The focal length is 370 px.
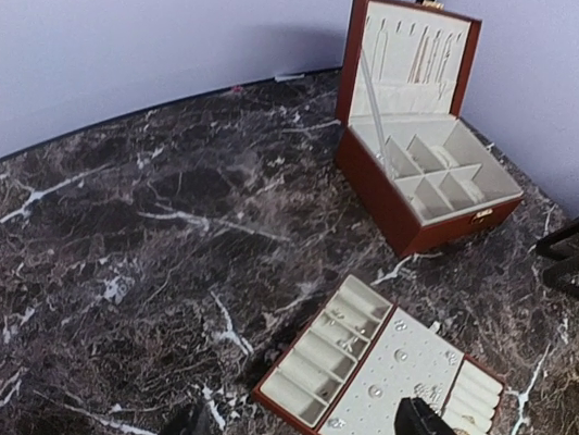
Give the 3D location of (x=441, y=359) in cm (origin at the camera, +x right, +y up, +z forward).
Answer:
(14.7, -13.7, 32.2)

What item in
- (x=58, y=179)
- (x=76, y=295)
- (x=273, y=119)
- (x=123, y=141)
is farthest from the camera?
(x=273, y=119)

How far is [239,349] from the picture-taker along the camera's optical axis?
0.316 meters

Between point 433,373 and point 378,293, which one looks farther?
point 378,293

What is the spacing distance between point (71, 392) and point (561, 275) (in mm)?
439

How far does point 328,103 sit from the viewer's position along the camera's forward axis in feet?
1.980

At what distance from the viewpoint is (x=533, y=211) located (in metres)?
0.557

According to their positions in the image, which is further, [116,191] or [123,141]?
[123,141]

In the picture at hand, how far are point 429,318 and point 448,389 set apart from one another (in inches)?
3.59

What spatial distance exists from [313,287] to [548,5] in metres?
0.690

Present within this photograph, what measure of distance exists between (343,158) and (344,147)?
0.016m

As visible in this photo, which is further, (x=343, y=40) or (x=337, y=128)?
(x=343, y=40)

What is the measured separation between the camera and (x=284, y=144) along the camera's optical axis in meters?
0.507

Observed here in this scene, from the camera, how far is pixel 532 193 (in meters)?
0.593

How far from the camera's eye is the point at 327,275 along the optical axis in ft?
1.269

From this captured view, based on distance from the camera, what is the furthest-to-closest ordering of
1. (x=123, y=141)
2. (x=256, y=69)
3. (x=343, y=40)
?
1. (x=343, y=40)
2. (x=256, y=69)
3. (x=123, y=141)

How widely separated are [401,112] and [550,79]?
0.378 m

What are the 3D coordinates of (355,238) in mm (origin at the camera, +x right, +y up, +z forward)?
(77, -24, 427)

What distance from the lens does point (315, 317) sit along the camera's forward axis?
0.328 metres

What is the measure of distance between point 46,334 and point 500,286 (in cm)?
51.8

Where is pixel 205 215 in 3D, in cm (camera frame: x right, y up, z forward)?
(-9.2, 0.2, 40.2)

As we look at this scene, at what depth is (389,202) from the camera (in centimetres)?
42.0

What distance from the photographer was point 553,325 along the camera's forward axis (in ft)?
1.326
